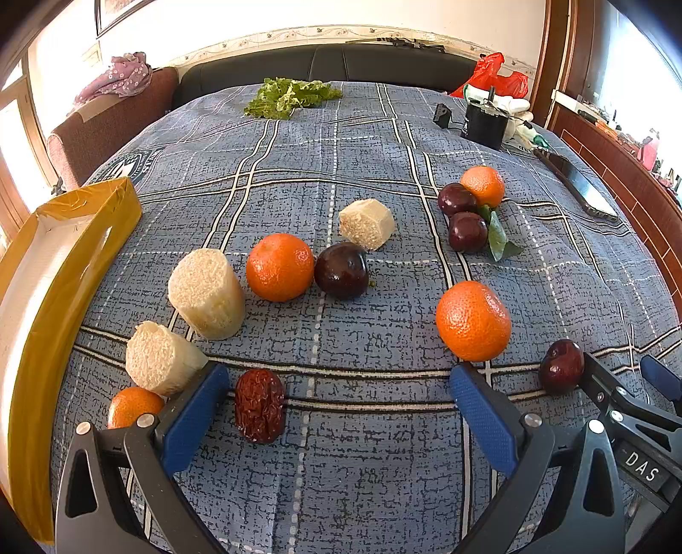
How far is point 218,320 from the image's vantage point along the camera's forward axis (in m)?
0.109

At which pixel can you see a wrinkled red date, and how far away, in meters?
[260,404], 0.088 meters

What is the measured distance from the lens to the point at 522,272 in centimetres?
14.7

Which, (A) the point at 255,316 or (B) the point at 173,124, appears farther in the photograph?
(B) the point at 173,124

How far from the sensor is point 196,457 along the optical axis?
8.5 centimetres

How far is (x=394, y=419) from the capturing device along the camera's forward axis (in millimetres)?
99

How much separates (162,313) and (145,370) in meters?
0.058

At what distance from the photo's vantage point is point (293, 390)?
10.6 centimetres

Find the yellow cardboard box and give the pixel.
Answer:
(64, 272)

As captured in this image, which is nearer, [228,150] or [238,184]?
[238,184]

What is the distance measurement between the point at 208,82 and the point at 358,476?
5.576 ft

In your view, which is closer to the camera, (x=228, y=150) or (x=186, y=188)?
(x=186, y=188)

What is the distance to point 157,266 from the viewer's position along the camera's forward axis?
148 millimetres

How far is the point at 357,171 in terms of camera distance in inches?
8.17

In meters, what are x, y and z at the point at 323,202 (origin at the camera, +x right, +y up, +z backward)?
(-0.012, 0.059, -0.179)

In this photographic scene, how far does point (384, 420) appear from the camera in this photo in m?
0.099

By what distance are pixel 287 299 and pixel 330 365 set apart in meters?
0.038

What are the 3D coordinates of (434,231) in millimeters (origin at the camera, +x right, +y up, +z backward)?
(64, 37, -166)

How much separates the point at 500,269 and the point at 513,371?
2.70 inches
